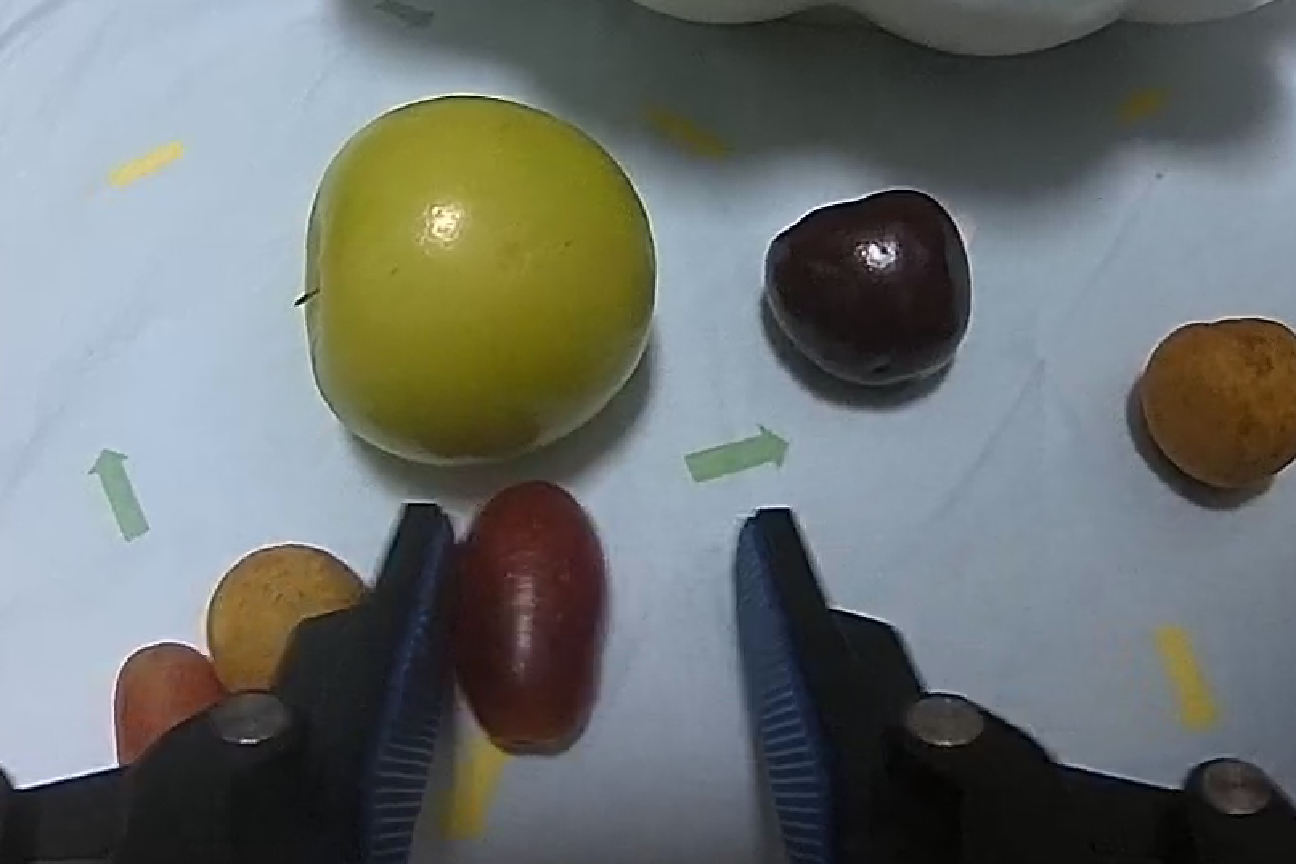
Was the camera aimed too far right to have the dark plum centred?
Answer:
no
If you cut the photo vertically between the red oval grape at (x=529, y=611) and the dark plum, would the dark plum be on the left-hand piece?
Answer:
no
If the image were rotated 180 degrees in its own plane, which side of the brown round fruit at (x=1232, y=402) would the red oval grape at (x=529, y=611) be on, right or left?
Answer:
right
